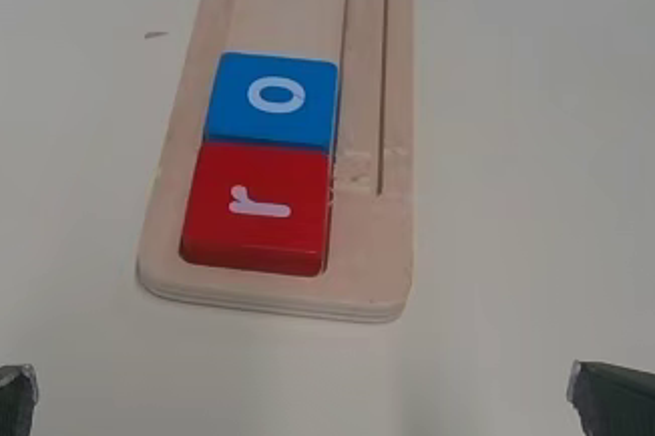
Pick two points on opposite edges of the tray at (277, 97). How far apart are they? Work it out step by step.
Actual span: about 6.0 cm
Endpoints: (176, 89), (413, 109)
Span in pixels = sqrt((413 - 176)^2 + (109 - 89)^2) = 238 px
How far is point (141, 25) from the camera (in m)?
0.226
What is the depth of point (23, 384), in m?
0.100
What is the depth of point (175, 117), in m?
0.198
